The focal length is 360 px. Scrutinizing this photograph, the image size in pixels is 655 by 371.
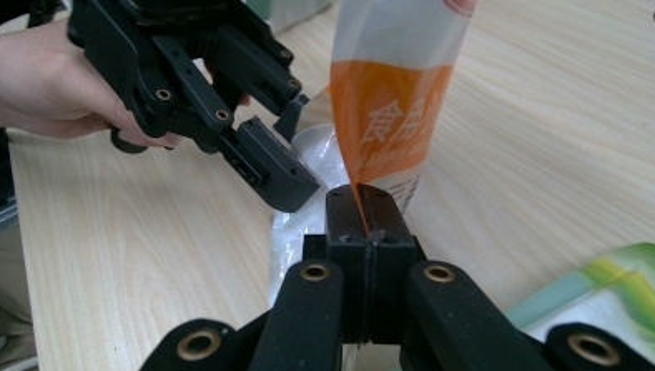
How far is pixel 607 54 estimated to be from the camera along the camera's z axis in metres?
0.279

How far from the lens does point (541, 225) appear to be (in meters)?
0.207

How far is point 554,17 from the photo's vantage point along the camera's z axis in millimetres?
315

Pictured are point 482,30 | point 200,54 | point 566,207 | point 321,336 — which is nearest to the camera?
point 321,336

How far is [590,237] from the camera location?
0.200 metres

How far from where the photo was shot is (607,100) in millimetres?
253

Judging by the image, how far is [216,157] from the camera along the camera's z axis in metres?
0.275

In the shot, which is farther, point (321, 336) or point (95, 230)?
point (95, 230)

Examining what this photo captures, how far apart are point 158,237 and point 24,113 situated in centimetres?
10.8

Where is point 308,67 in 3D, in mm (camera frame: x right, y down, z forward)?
(-17, -106, 325)

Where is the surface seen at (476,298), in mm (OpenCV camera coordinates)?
(26, 20, 63)

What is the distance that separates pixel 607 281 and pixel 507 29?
0.234m

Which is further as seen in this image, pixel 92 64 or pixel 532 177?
pixel 532 177

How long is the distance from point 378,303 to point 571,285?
0.138 meters

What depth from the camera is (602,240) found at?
0.198m

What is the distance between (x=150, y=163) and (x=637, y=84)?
362 millimetres

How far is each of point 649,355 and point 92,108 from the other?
0.914 ft

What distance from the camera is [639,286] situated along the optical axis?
16.1 cm

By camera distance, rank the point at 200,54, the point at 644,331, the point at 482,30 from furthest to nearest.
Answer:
the point at 482,30 → the point at 200,54 → the point at 644,331

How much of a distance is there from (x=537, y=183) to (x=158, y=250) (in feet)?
0.801

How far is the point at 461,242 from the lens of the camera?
0.684 ft

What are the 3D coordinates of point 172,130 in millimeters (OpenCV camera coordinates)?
(-68, -24, 155)

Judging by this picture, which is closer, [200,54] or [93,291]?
[200,54]
